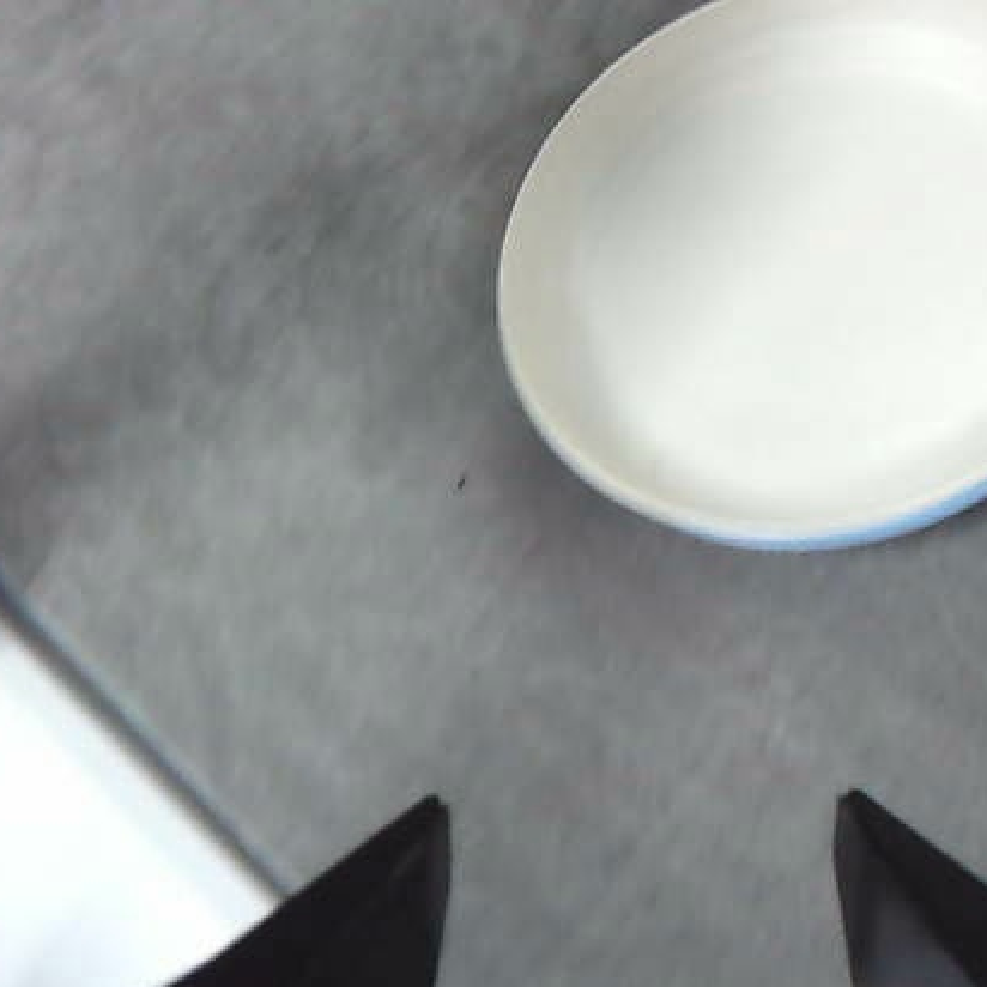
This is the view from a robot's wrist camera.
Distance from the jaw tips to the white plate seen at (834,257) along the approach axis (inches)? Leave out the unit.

11

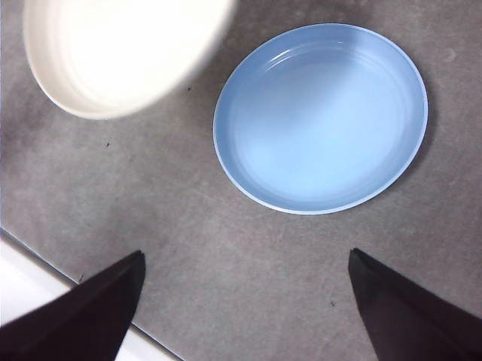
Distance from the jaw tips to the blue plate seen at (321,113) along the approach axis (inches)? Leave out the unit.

10

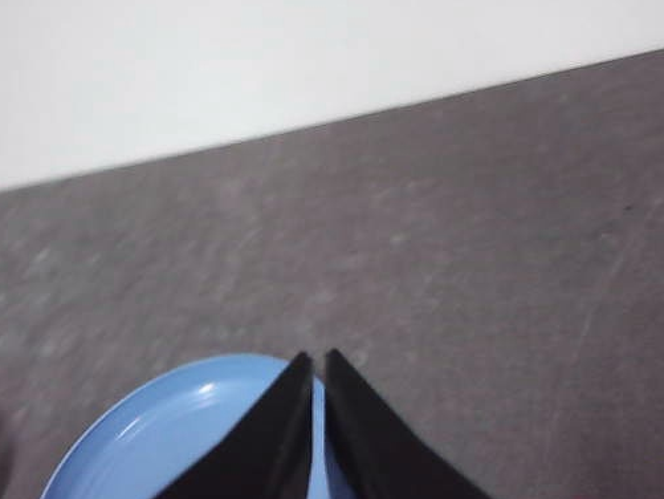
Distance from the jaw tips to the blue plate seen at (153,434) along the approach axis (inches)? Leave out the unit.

9

